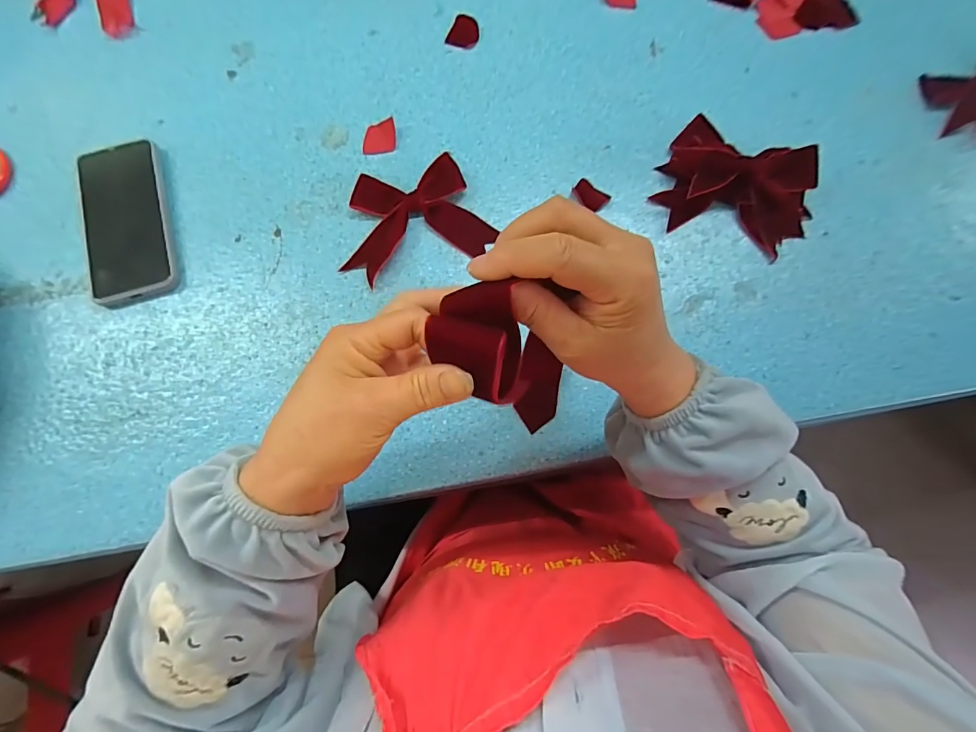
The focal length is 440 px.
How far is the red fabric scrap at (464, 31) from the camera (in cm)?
48.8
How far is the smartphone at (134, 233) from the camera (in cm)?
42.8
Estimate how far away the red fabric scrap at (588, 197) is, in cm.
43.6
